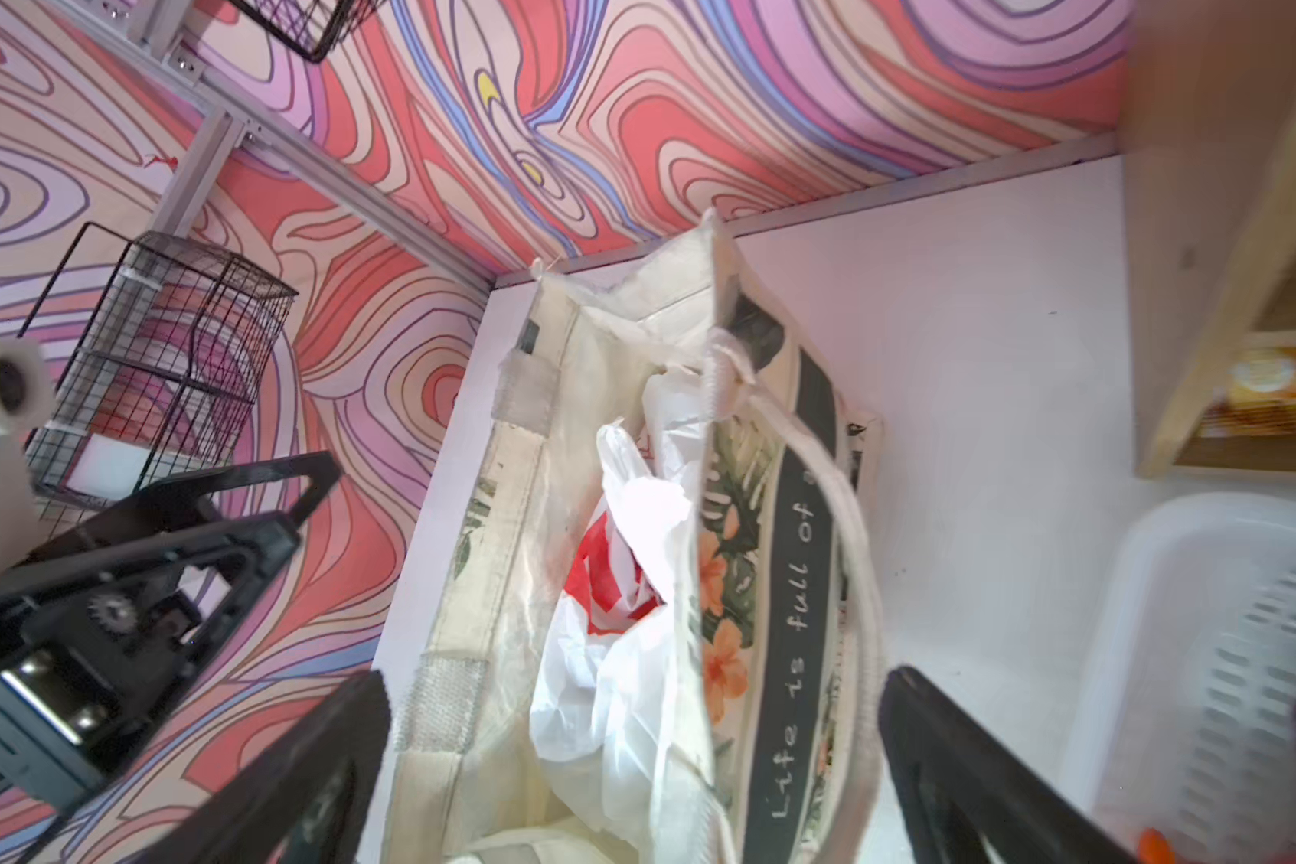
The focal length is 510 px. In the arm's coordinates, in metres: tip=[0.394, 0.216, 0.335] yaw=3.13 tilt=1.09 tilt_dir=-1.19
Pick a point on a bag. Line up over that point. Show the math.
Bag: pixel (766, 773)
Going straight down, the gripper lands at: (927, 695)
Offset right in the image ≈ -0.059 m
Offset up in the image ≈ -0.031 m
Image right, in the arm's axes = (cos(yaw), sin(yaw)) = (cos(3.13), sin(3.13)) = (-1.000, 0.012)
Image up, in the arm's axes = (-sin(yaw), cos(yaw)) = (-0.012, -1.000)
Move = offset right × image right + offset up × image up = -0.059 × (-1.000, 0.012) + (-0.031) × (-0.012, -1.000) = (0.059, 0.030) m
Target = tip + move = (0.394, 0.216) + (0.059, 0.030) = (0.453, 0.246) m
Length of the move = √(0.059² + 0.030²) = 0.066 m
Lined up before the move (within 0.02 m)? 0.066 ≥ 0.02, so no
